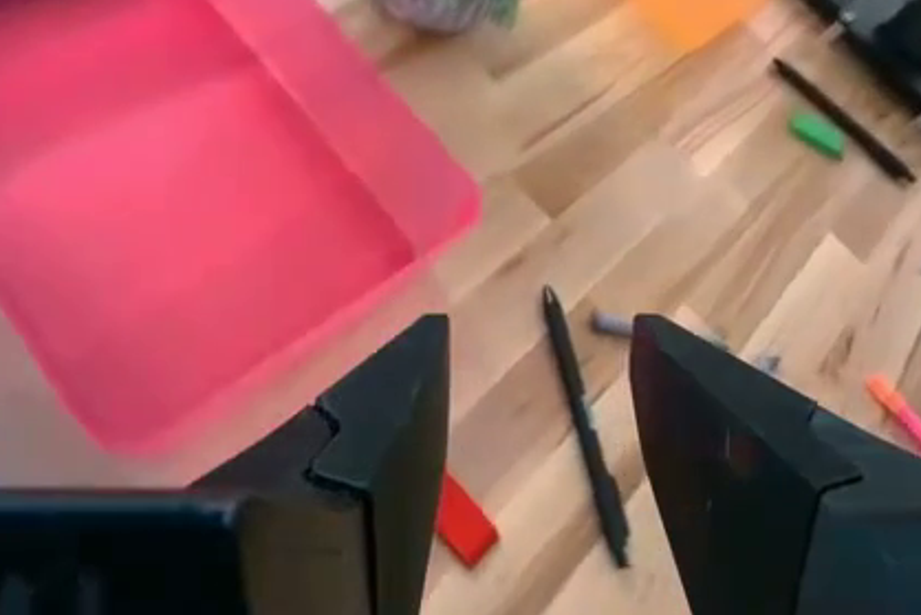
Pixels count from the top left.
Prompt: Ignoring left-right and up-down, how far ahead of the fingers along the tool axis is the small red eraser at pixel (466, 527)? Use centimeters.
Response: 16.0 cm

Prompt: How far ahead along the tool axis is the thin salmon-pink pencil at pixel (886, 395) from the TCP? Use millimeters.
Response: 289 mm

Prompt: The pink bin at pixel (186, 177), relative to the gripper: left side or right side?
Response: left

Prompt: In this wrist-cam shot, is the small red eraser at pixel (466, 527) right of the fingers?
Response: no

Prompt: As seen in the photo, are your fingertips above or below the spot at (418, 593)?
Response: above

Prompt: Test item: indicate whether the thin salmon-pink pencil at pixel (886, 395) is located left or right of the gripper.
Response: right

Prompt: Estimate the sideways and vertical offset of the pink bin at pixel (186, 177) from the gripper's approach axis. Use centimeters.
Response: left 16.3 cm, down 4.4 cm

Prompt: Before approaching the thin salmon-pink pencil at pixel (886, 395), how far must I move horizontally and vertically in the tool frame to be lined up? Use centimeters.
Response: right 24.1 cm, down 19.7 cm

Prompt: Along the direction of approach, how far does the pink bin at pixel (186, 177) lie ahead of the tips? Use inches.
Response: 9.9 in

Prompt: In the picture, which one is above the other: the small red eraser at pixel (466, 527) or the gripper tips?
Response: the gripper tips

